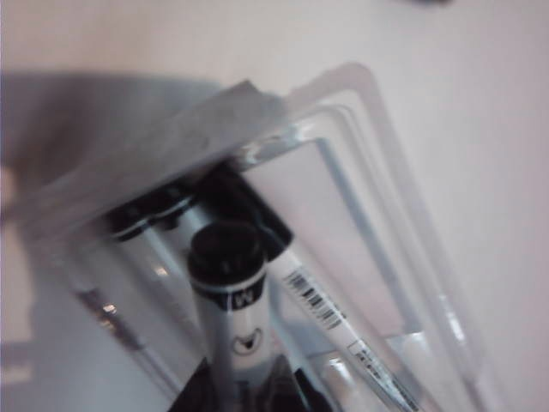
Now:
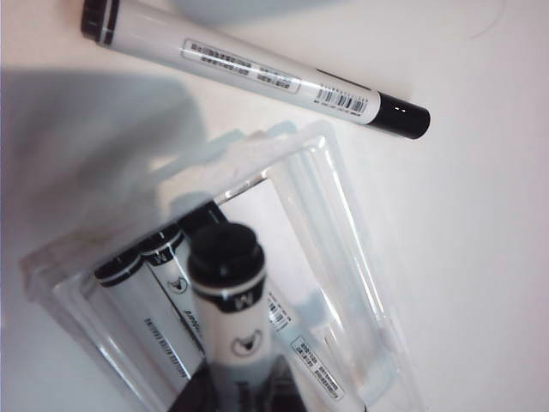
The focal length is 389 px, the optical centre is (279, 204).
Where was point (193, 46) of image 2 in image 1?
out of view
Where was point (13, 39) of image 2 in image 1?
out of view
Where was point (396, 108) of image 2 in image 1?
out of view
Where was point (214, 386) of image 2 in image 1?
on the gripper
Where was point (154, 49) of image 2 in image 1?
out of view
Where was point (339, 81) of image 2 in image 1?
out of view
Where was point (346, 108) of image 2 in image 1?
out of view
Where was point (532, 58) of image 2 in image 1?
out of view
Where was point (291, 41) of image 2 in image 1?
out of view
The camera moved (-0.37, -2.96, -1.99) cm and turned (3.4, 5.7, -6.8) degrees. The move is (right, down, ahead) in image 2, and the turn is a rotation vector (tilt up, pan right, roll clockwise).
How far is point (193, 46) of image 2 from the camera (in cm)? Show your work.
Match in image 1: out of view, so can't triangulate
Estimated depth ≈ 12.3 cm
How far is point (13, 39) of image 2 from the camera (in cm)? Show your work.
Match in image 1: out of view, so can't triangulate
Estimated depth ≈ 11.3 cm
